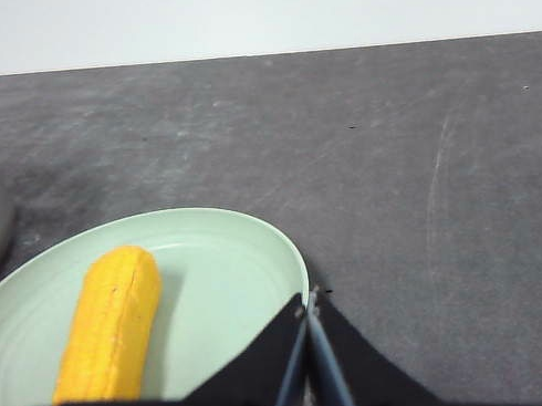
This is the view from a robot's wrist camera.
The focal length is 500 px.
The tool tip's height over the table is 12 cm.
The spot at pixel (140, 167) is 0 cm above the table.
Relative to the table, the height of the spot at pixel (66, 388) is 4 cm.
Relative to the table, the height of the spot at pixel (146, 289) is 3 cm.
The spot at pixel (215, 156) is 0 cm above the table.
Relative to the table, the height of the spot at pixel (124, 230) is 2 cm.
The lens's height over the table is 22 cm.
